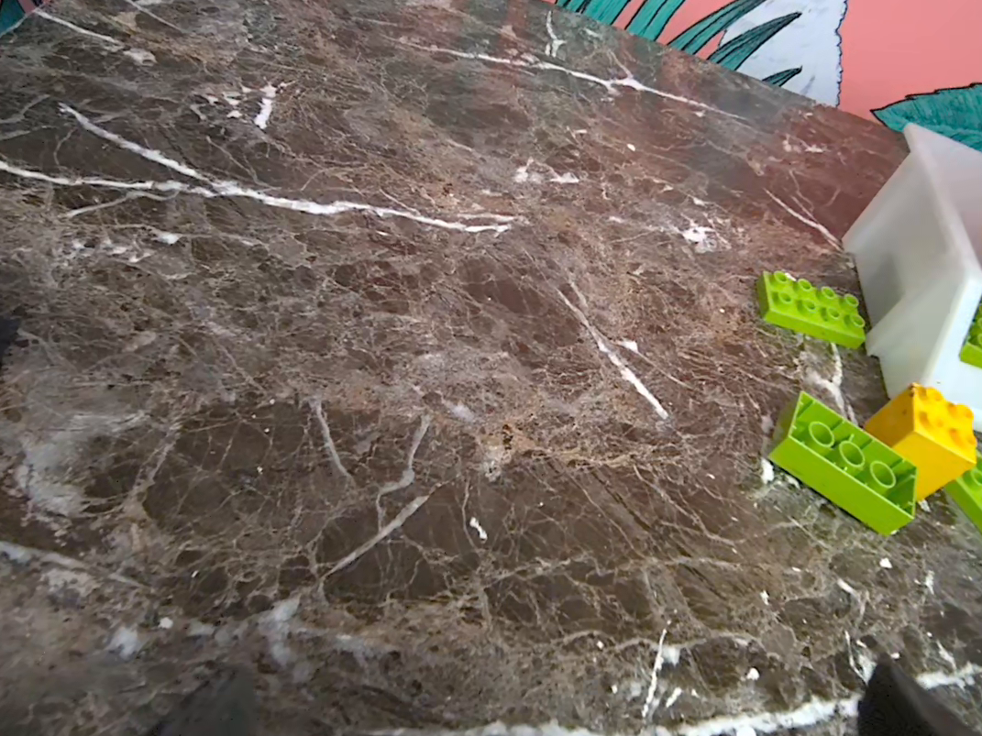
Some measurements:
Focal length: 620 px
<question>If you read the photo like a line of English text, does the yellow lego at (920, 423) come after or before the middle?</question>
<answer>after</answer>
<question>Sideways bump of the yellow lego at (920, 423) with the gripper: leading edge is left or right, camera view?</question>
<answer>right</answer>
